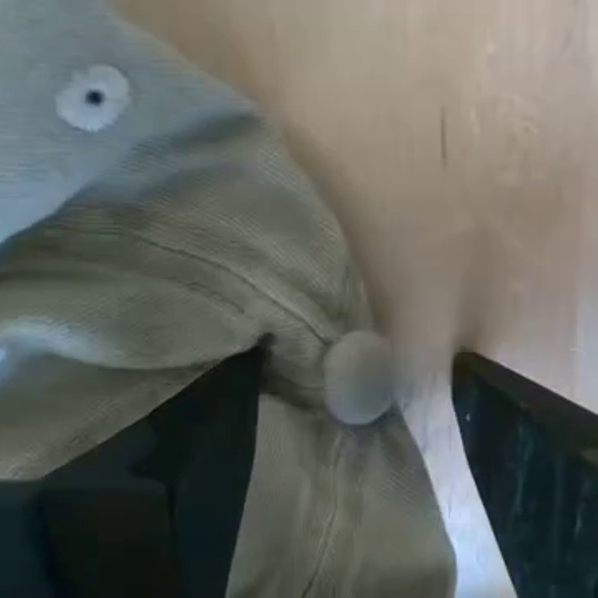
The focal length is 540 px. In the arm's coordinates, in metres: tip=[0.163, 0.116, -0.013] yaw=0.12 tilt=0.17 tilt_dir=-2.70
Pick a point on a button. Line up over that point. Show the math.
Button: pixel (359, 374)
Spot straight below the gripper: (360, 390)
Offset right in the image: about 0.000 m
Offset up in the image: about 0.010 m
Image right, in the arm's axes = (cos(yaw), sin(yaw)) = (cos(0.12), sin(0.12)) = (0.993, 0.120)
Image up, in the arm's axes = (-sin(yaw), cos(yaw)) = (-0.120, 0.993)
Move = offset right * image right + offset up * image up = 0.000 * (0.993, 0.120) + 0.010 * (-0.120, 0.993) = (-0.001, 0.010) m
Goal = tip + move = (0.163, 0.116) + (-0.001, 0.010) = (0.162, 0.126) m
Length of the move = sqrt((-0.001)^2 + 0.010^2) = 0.010 m
Already lined up (within 0.02 m)? 0.010 < 0.02, so yes
